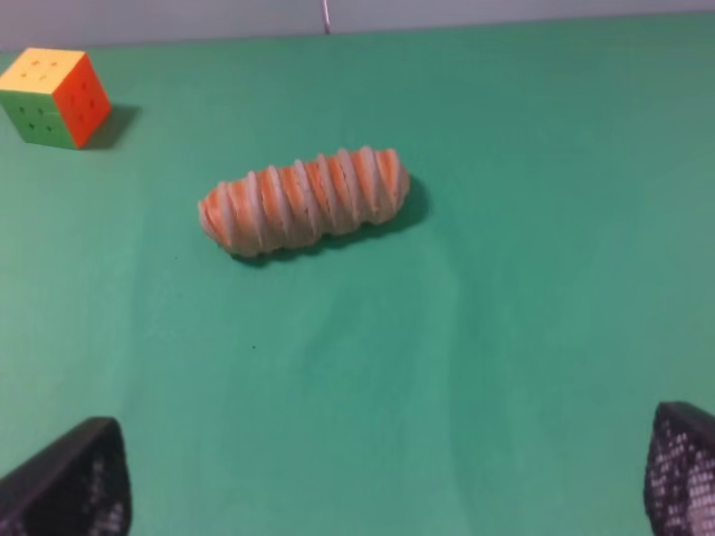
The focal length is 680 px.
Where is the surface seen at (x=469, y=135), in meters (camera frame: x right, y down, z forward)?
(0.090, -0.109, 0.556)

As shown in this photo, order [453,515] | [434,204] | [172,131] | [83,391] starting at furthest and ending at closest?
[172,131] → [434,204] → [83,391] → [453,515]

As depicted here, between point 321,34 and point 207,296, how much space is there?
0.33 meters

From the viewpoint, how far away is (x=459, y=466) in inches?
14.65

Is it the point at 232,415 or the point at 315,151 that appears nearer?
the point at 232,415

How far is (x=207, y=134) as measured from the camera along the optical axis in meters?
0.58

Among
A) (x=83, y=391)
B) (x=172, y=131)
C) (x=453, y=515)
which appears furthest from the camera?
(x=172, y=131)

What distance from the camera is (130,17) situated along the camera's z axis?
654mm

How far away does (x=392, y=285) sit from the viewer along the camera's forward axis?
1.501 ft

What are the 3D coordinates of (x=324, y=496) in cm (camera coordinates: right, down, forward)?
(-1.9, 12.2, 36.6)

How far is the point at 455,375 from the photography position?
0.41 m

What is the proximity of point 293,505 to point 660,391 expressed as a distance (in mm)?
218

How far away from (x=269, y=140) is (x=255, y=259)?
0.13 meters

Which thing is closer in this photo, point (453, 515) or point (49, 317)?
point (453, 515)

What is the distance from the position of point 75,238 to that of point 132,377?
140mm

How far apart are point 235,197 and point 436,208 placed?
147mm

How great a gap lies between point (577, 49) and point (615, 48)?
34mm

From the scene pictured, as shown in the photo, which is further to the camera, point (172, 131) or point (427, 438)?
point (172, 131)

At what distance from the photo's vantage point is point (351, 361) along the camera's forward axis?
1.378ft

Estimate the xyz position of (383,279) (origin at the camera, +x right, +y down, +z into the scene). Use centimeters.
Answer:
(1.6, 0.7, 46.1)

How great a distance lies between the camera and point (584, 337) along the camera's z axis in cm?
42.2

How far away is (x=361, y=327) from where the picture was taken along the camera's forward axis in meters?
0.44

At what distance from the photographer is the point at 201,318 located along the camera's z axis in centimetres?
44.9
